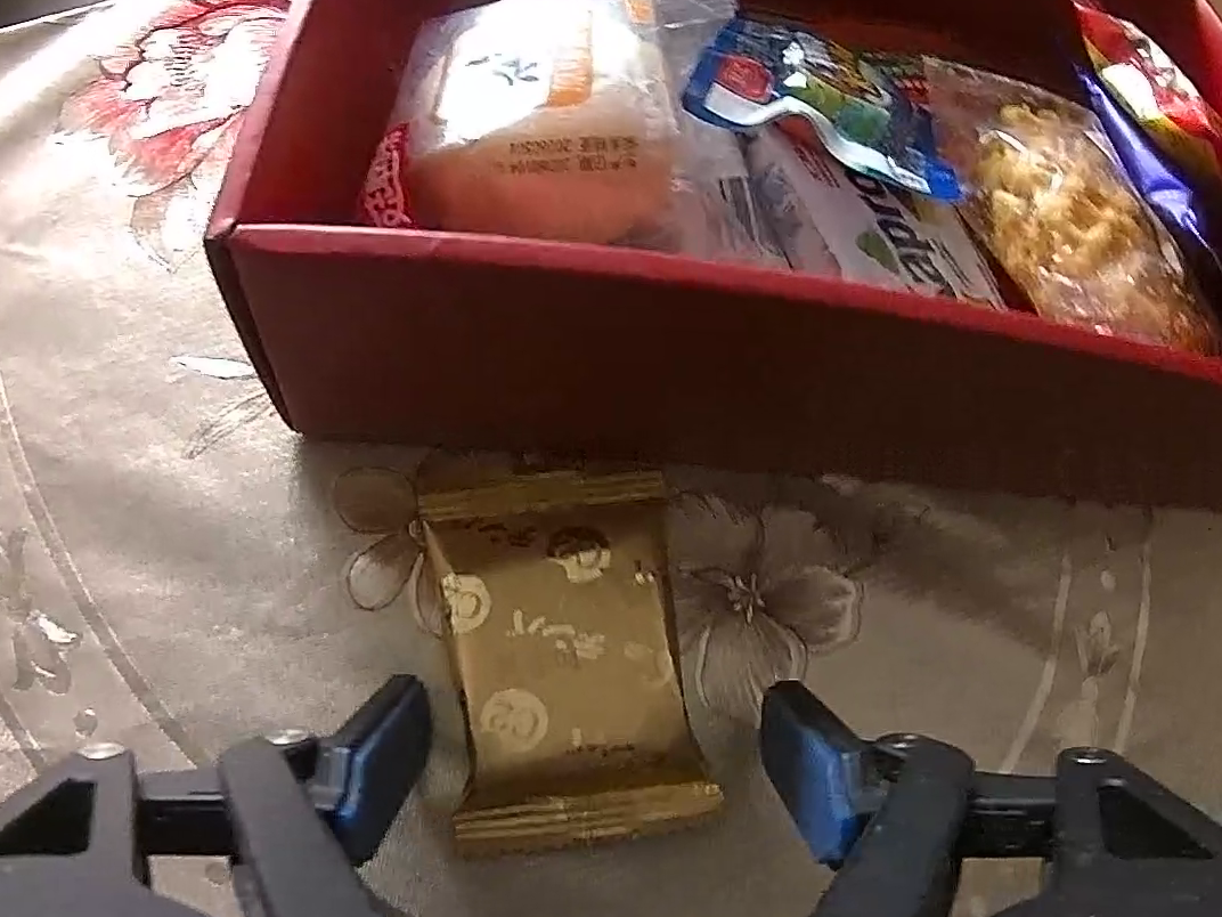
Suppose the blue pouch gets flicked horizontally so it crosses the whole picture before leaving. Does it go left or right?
Left.

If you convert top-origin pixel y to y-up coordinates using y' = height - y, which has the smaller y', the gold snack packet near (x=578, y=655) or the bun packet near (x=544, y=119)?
The gold snack packet.

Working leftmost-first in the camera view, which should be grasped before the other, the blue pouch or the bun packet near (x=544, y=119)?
The bun packet.

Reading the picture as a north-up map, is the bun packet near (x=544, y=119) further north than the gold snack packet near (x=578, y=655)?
Yes.

